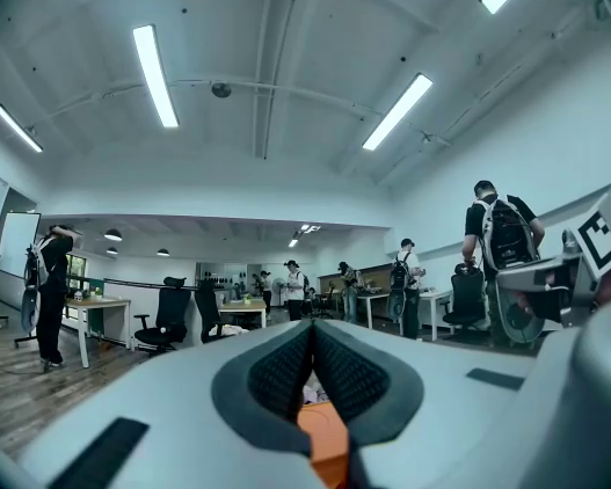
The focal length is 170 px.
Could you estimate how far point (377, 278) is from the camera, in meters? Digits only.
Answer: 4.47
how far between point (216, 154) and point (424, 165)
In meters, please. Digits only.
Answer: 3.97
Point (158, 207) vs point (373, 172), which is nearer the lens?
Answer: point (158, 207)
